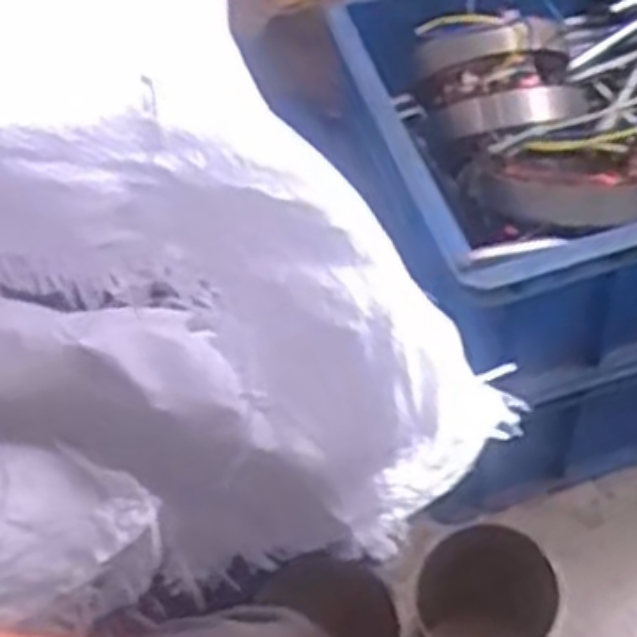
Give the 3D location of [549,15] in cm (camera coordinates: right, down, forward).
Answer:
(15.6, -20.5, 79.4)

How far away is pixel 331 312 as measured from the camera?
490mm

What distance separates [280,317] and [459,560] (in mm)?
329

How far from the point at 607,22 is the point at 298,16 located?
250 mm

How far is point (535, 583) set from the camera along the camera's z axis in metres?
0.75

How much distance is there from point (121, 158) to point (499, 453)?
0.49 m

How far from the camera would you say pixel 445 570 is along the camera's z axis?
0.77 m

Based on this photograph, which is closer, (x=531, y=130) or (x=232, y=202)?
(x=232, y=202)

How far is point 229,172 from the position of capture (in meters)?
0.47

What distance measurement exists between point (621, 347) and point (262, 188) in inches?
17.05

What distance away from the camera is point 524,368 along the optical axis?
2.658ft

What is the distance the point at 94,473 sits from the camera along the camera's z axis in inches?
23.87

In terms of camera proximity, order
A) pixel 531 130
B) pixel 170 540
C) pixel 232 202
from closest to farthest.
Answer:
pixel 232 202, pixel 170 540, pixel 531 130

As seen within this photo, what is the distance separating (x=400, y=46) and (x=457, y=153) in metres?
0.13

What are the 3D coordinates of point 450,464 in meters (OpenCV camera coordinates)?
(0.073, 0.079, 0.674)

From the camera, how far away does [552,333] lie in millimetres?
790

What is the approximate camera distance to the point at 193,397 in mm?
588

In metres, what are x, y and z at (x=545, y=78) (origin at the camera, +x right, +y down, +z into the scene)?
(0.159, -0.168, 0.826)

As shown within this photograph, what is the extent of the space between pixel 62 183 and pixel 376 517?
243 mm

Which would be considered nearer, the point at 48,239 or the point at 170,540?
the point at 48,239

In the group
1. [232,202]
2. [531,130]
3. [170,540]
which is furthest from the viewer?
[531,130]

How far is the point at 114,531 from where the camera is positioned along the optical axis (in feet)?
1.82
